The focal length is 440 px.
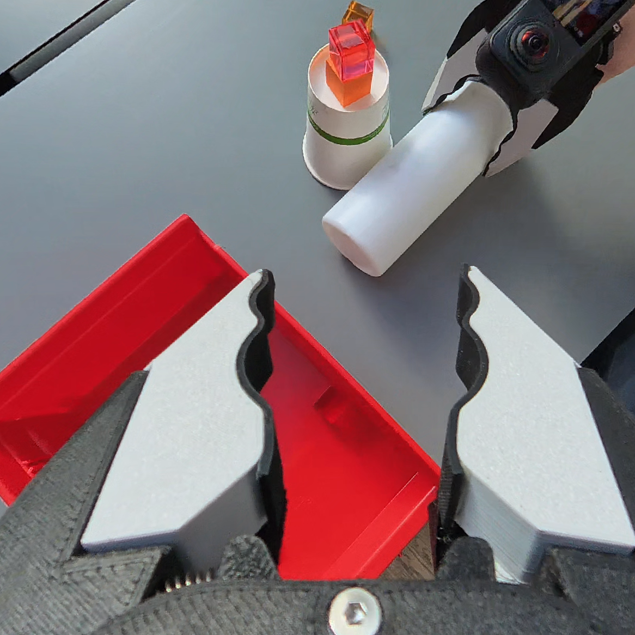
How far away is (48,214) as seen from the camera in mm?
450

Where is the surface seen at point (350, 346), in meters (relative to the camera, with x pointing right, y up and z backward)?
(0.033, -0.027, -0.413)

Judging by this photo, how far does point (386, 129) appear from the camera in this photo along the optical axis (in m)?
0.378

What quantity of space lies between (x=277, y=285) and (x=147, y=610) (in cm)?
37.7

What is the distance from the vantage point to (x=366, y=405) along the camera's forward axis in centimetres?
33.3

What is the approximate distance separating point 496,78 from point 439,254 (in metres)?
0.198

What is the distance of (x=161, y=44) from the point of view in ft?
1.532

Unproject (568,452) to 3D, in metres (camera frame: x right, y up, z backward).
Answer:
(0.042, -0.023, -0.069)

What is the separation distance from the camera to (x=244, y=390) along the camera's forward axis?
0.292ft

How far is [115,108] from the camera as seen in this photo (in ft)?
1.511

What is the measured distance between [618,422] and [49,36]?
0.598m

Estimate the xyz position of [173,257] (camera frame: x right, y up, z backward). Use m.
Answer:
(-0.108, 0.047, -0.354)

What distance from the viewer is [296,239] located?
0.430 m

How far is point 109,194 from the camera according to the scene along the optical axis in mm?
449

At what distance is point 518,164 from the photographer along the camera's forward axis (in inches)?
16.67
